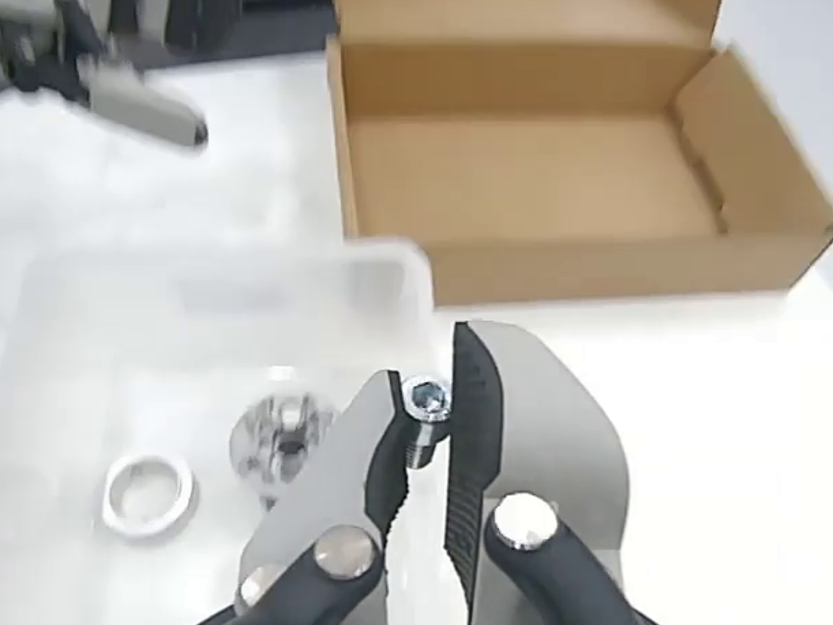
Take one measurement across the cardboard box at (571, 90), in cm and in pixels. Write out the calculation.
Real span ≈ 33.1 cm
Edge pixels: (334, 102), (753, 82)
Span in the image = √((753 − 334)² + (102 − 82)²) = 419 px
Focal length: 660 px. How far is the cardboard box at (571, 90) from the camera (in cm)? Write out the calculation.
Distance from the camera = focal length × real span ÷ span in the image = 660 × 33.1 ÷ 419 = 52.1 cm
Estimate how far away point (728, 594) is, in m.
0.341
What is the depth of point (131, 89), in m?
0.276
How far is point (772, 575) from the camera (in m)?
0.349
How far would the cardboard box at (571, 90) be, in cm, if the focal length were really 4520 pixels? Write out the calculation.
Distance from the camera = focal length × real span ÷ span in the image = 4520 × 33.1 ÷ 419 = 357.1 cm
